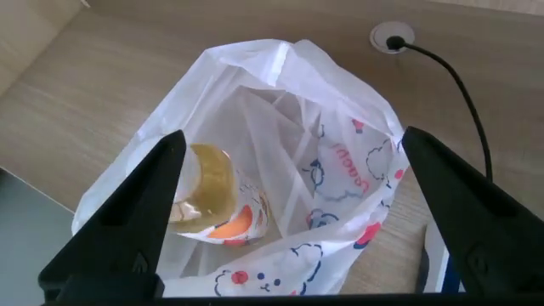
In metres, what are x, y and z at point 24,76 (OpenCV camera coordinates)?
(-0.451, -0.138, 0.506)

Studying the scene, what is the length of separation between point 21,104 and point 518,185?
0.714 m

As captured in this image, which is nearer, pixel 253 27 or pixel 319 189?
pixel 319 189

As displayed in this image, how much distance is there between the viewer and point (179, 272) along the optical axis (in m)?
0.299

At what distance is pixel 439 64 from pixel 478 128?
0.329 ft

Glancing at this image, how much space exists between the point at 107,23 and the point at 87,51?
7.0cm

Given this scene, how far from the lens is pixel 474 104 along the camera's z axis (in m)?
0.323

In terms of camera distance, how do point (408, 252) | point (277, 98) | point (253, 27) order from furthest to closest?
point (253, 27) → point (277, 98) → point (408, 252)

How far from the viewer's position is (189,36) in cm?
46.5

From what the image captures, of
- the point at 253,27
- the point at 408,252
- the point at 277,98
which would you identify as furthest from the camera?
the point at 253,27

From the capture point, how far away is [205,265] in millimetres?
295

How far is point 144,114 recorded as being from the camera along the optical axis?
0.413 meters

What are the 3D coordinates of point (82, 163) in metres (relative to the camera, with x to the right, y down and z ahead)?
(-0.270, 0.017, 0.396)

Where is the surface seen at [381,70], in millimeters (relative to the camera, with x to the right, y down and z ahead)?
(147, -109, 371)

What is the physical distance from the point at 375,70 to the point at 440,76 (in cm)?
7.9

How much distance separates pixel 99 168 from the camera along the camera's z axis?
15.20 inches

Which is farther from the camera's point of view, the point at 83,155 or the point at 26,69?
the point at 26,69

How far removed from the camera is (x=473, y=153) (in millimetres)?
300

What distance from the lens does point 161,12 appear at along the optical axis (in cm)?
50.6

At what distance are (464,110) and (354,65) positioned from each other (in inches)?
5.69

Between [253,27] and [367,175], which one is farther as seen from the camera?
[253,27]

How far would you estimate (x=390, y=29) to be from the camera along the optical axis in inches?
15.53
